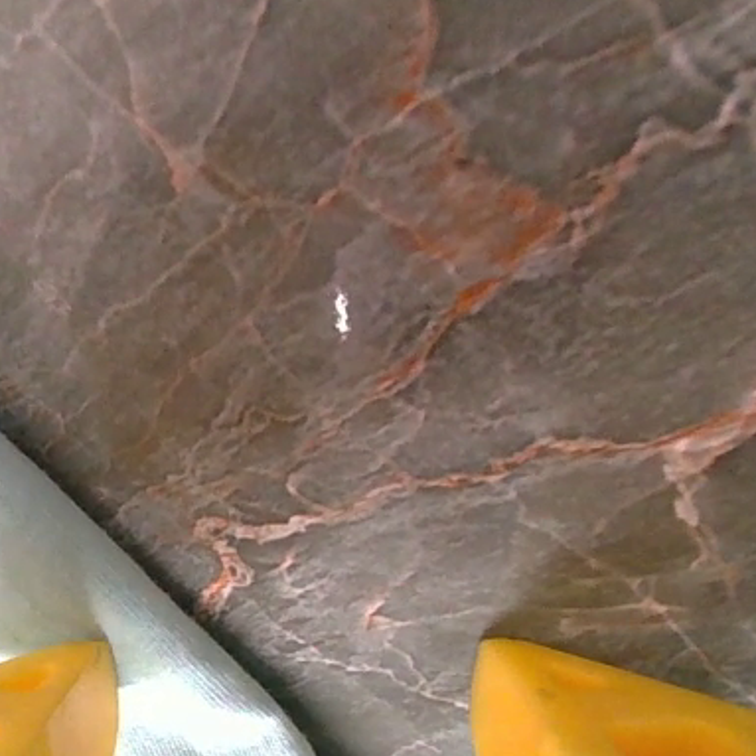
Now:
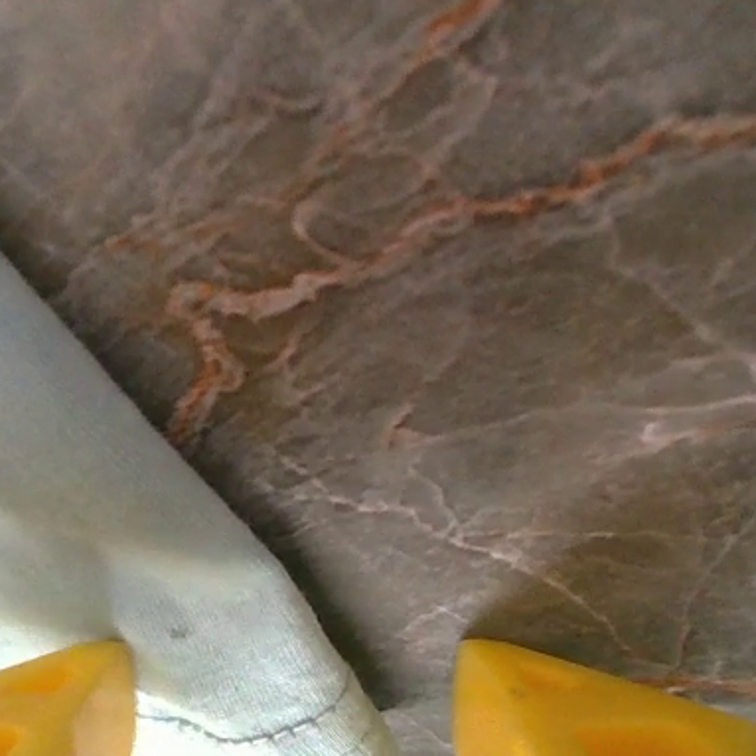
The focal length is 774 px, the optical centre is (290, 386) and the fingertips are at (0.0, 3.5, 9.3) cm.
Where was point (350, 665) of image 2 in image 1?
out of view
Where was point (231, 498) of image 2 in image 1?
[244, 659]
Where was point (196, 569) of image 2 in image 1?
[214, 720]
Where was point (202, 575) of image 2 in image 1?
[218, 726]
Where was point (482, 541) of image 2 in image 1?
[447, 694]
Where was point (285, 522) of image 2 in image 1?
[288, 676]
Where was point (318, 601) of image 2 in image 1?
[317, 736]
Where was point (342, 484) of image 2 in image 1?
[333, 651]
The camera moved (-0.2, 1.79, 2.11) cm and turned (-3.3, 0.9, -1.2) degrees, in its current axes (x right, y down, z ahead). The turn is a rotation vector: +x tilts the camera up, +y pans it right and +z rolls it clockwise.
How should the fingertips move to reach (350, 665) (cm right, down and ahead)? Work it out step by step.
Same point in image 1: out of view, so can't triangulate
Depth ≈ 9.9 cm
Right of the camera = (x − centre x) × depth ÷ focal length = (350 − 290) × 9.9 ÷ 774 = 0.8 cm
Down from the camera = (y − centre y) × depth ÷ focal length = (665 − 386) × 9.9 ÷ 774 = 3.6 cm
From the fingertips = (right, down, depth) − fingertips = (0.8, 3.6, 9.9) − (0.0, 3.5, 9.3) = (0.8, 0.1, 0.6) cm
Would the fingertips close on that exact spot? yes
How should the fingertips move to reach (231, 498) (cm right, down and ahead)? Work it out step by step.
Same point in image 1: (244, 659)
Lens distortion: small
With the camera's turn undone = (244, 659) rotated by (3.3, -0.9, 1.2) degrees = (228, 609)
Shift in y = 609 − 498 = 111 px
Pixels from centre = 609 − 386 = 223 px
Depth = (focal length × move down − pixels from centre × move ahead) ÷ shift = (774 × 1.79 − 223 × 2.11) ÷ 111 = (1385.46 − 470.53) ÷ 111 = 914.93 ÷ 111 = 8.2 cm
Right of the camera = (x − centre x) × depth ÷ focal length = (231 − 290) × 8.2 ÷ 774 = -0.6 cm
Down from the camera = (y − centre y) × depth ÷ focal length = (498 − 386) × 8.2 ÷ 774 = 1.2 cm
From the fingertips = (right, down, depth) − fingertips = (-0.6, 1.2, 8.2) − (0.0, 3.5, 9.3) = (-0.6, -2.3, -1.1) cm
Would the fingertips close on that exact spot? no
